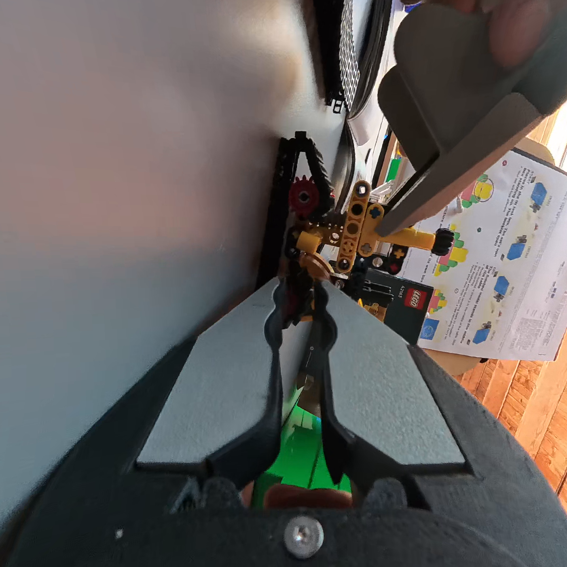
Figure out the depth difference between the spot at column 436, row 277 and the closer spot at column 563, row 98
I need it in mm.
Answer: 334
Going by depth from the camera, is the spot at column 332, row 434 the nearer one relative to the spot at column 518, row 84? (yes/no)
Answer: yes
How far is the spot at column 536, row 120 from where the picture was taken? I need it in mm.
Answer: 111
